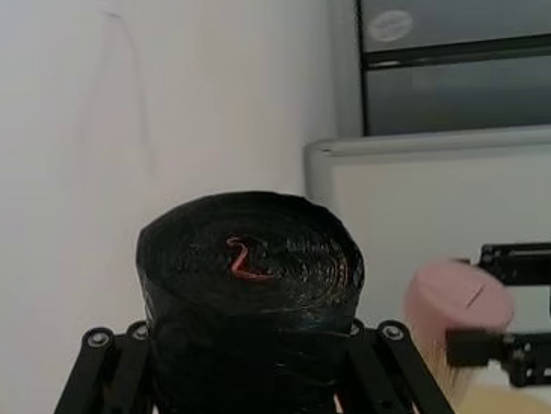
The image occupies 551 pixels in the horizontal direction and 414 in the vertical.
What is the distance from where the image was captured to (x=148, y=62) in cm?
37.7

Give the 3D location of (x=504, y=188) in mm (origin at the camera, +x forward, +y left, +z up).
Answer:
(839, -311, 25)

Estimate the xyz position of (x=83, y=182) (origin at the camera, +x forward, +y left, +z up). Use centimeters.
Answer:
(31.4, 10.4, 1.3)

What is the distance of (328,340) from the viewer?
0.119 meters

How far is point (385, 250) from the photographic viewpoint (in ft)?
2.920

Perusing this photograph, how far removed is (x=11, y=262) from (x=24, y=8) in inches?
4.45

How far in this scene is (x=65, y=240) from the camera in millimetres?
301

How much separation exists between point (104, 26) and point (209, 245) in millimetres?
234

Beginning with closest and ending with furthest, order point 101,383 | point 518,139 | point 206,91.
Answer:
point 101,383
point 206,91
point 518,139

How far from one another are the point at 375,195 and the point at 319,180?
8.3 centimetres

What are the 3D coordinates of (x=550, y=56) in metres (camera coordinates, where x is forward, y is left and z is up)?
(1.290, -0.568, 0.312)

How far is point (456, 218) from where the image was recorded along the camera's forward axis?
33.90 inches

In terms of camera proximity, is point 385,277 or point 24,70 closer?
point 24,70

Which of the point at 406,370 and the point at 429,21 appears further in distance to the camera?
the point at 429,21

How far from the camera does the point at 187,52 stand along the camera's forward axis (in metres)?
0.442

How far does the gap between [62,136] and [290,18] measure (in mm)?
575

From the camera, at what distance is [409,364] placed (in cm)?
14.4

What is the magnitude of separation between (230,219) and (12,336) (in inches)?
7.26

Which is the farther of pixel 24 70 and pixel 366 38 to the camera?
pixel 366 38

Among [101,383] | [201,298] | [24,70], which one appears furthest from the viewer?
[24,70]

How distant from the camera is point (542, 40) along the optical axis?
1.281 meters

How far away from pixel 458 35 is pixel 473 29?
0.103 feet

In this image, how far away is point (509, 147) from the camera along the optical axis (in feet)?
2.698
